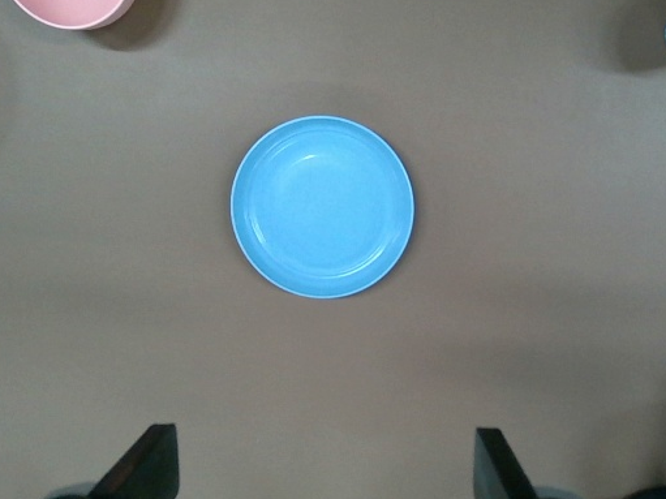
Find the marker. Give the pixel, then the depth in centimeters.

not in view

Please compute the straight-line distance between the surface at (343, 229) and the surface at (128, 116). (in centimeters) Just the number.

26.8

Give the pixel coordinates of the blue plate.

(323, 209)

